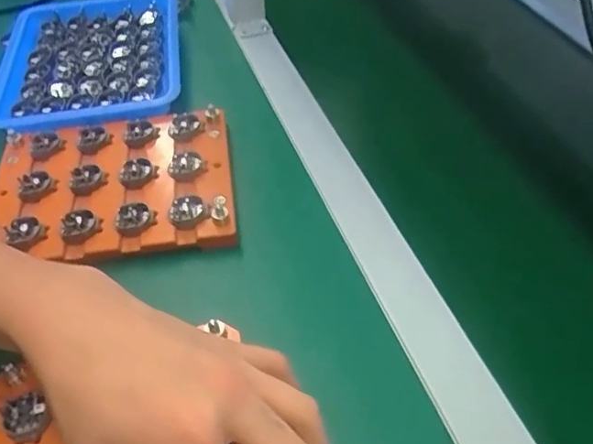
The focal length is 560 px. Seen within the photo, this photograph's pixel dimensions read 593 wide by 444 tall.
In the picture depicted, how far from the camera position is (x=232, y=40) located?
0.614m

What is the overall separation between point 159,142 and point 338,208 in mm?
164

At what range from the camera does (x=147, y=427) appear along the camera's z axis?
0.221m

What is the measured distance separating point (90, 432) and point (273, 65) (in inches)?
17.58

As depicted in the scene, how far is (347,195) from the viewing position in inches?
18.50

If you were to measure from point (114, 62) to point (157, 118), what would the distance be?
11.7 centimetres

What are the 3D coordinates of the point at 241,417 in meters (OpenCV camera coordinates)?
(-0.024, 0.086, 0.245)

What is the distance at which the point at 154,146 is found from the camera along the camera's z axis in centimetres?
46.2

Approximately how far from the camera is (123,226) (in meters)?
0.403

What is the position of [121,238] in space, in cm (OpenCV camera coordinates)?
(-12.6, 1.2, 39.8)

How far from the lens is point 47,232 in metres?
0.404

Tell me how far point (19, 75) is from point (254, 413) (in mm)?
457

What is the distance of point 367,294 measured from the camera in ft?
1.257

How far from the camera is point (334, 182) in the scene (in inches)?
19.08

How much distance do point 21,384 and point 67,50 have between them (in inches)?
14.71

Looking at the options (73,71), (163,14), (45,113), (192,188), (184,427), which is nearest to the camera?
(184,427)

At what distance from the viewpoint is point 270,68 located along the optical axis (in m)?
0.595

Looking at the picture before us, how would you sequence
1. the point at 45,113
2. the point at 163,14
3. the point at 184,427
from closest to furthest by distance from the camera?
the point at 184,427, the point at 45,113, the point at 163,14

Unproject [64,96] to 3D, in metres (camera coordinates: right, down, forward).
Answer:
(-0.222, -0.121, 0.526)

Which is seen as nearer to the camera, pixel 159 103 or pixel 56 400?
pixel 56 400

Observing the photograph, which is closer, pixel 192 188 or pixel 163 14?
pixel 192 188

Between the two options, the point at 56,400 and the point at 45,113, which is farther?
the point at 45,113

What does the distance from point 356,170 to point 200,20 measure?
1.006ft
